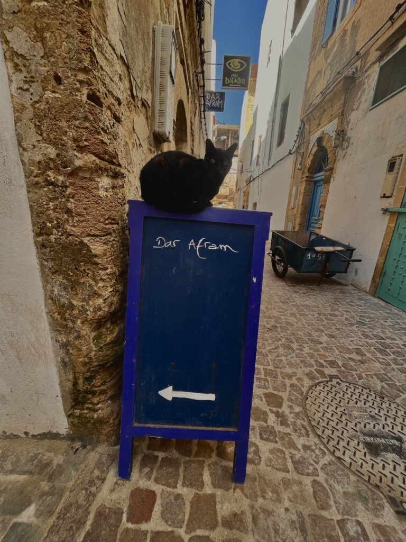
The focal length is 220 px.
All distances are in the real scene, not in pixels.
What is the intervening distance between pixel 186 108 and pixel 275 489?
605 cm

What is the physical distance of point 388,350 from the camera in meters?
3.06

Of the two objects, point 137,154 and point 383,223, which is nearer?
point 137,154

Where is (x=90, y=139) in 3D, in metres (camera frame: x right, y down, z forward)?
(-0.58, -0.68, 1.15)

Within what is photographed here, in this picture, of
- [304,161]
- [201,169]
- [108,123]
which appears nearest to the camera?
[108,123]

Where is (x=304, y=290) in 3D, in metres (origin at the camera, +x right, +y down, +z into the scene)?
(2.40, 0.46, 5.22)

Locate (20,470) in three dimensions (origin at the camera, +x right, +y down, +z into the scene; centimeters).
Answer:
(-116, 126, 140)

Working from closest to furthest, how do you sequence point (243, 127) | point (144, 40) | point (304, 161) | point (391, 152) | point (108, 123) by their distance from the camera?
point (108, 123)
point (144, 40)
point (391, 152)
point (304, 161)
point (243, 127)

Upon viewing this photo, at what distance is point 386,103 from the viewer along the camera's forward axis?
187 inches

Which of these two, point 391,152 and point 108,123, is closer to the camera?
point 108,123

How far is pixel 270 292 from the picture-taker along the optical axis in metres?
5.01

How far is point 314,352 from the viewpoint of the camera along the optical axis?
2.93 meters

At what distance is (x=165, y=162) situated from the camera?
4.46 feet

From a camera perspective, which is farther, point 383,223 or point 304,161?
point 304,161

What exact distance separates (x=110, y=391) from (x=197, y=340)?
2.51 feet

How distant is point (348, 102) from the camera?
6121 mm

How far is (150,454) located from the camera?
1605mm

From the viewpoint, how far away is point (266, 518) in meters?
1.28

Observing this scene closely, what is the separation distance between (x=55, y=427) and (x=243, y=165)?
1056 inches

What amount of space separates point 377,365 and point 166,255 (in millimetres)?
3052

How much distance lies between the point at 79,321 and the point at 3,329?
1.56 ft

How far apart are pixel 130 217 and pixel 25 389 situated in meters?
1.35

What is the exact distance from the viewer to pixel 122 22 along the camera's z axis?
135 cm
